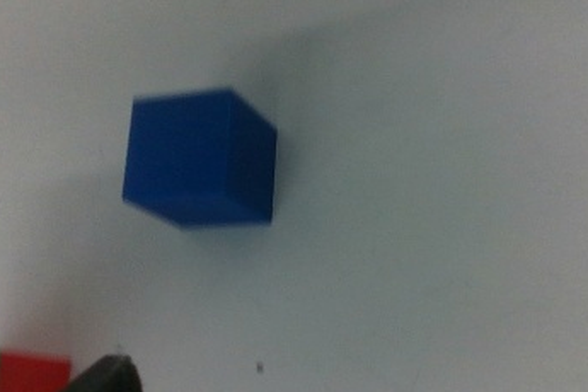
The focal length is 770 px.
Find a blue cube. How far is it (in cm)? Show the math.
Pixel: (201, 140)
Opposite edges: (129, 153), (273, 162)
Size in pixels = √((273 - 129)² + (162 - 153)²) = 144 px
Physical size ≈ 6.7 cm
Depth = focal length · physical size / size in pixels = 770 · 6.7 / 144 = 35.8 cm
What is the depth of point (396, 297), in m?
0.338
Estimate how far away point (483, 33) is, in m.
0.363
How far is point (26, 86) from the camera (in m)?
0.456
